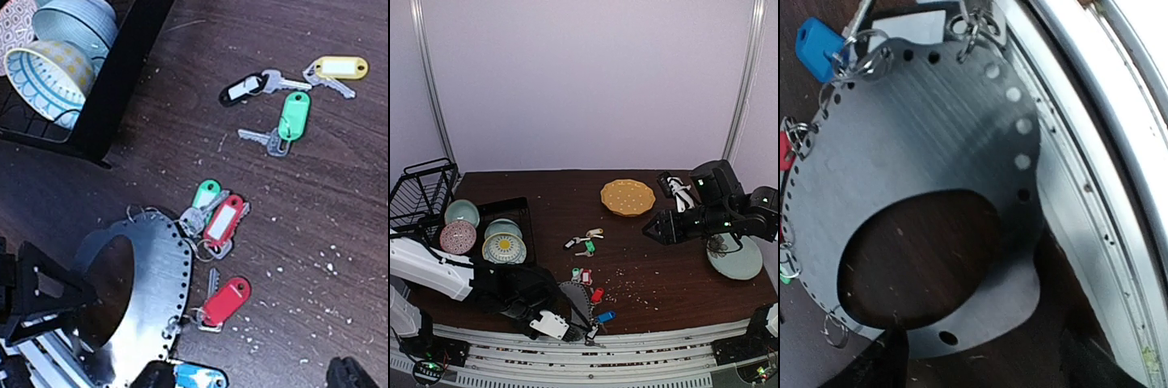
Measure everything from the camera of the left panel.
Estimate how much forward motion is left before the fingertips come level with the cream-yellow-tagged key @ (341, 67). In centimeters, please.
Answer:
Around 29.5 cm
In the direction the gripper is pointing, how far off is the black-tagged key @ (241, 90)? In centimeters, please.
Answer:
Around 31.7 cm
Say the move that gets the fingers lined up with the cream-yellow-tagged key @ (341, 67). In centimeters, please.
Answer:
Right by 8.6 cm and up by 2.2 cm
What's the left-right separation from the fingertips to the black-tagged key @ (241, 90)? In centimeters, please.
Answer:
Left by 0.4 cm
How far to the side of the end effector does the green-tagged key @ (204, 194) lie? In centimeters, please.
Answer:
Left by 3.6 cm
Quick check: fingertips to the green-tagged key @ (204, 194), along the approach axis, how far? In centimeters, please.
Answer:
Around 25.9 cm
